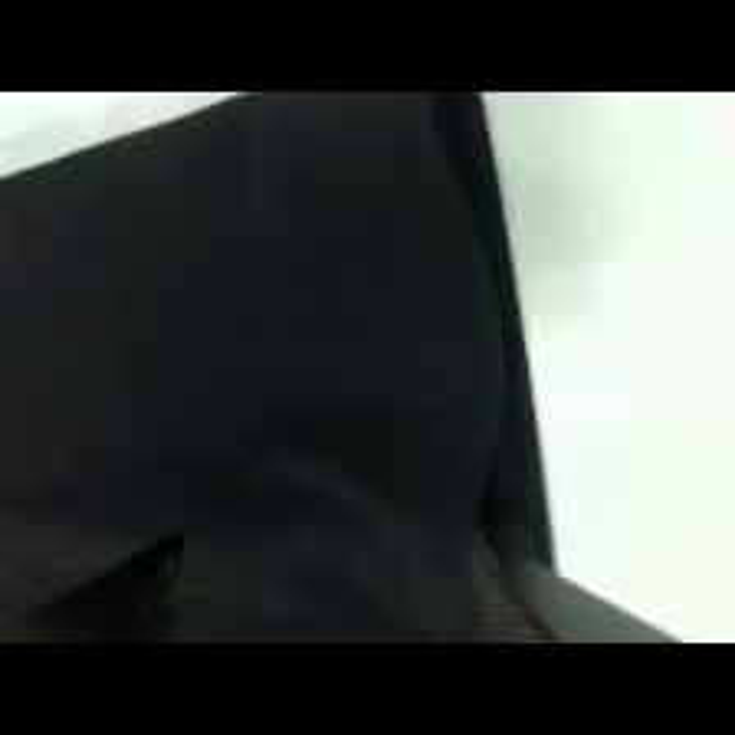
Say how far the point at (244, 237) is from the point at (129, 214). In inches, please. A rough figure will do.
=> The distance is about 2 in.
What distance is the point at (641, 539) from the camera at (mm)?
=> About 211 mm.
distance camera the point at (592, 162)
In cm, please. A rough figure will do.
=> Roughly 17 cm.
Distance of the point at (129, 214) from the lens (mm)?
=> I'd say 245 mm.
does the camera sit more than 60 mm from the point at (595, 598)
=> yes
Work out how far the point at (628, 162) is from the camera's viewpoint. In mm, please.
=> 170 mm.
